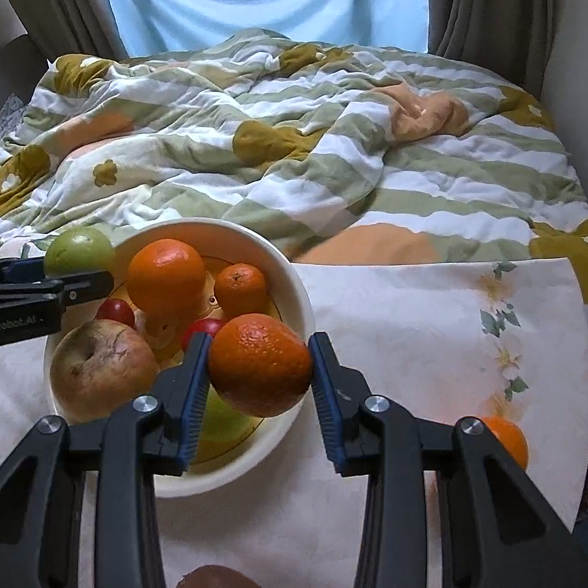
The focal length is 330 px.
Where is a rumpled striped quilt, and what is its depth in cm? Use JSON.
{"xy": [258, 137], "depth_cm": 58.4}
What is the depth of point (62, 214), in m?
0.646
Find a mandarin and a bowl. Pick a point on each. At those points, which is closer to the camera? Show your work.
Mandarin: at (260, 365), depth: about 9.5 cm
Bowl: at (295, 291), depth: about 20.2 cm
Compare the depths: 9.5 < 20.2
Closer: mandarin
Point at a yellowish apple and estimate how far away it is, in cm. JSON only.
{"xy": [101, 368], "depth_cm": 15.8}
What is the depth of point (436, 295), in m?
0.221
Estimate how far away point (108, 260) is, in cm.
21.1
